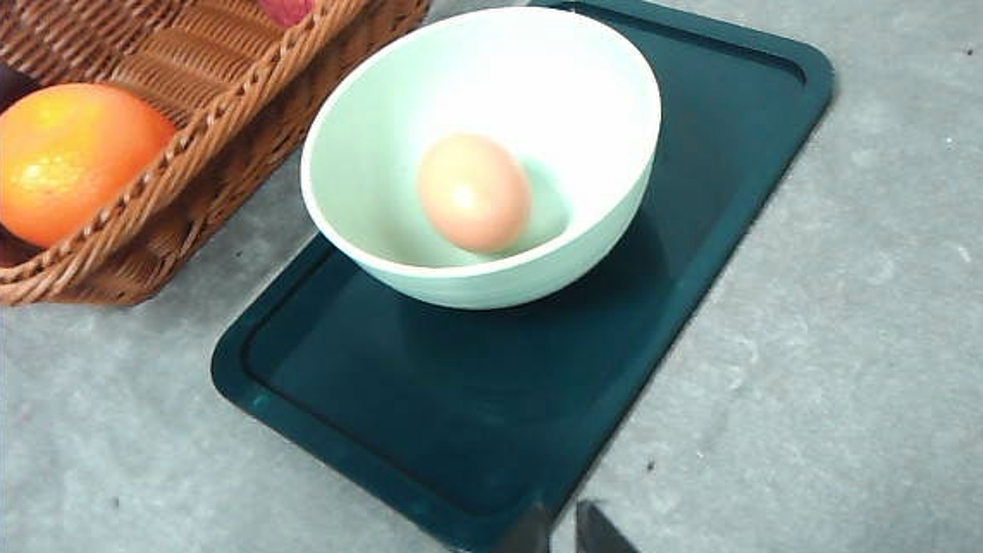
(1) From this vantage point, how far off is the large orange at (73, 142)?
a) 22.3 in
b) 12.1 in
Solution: b
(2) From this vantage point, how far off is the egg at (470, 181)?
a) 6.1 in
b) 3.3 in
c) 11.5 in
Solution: c
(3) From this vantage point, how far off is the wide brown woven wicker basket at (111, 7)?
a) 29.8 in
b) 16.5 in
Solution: b
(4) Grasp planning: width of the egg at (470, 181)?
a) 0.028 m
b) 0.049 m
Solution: b
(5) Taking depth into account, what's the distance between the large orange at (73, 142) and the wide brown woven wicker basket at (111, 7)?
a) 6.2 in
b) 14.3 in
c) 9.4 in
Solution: a
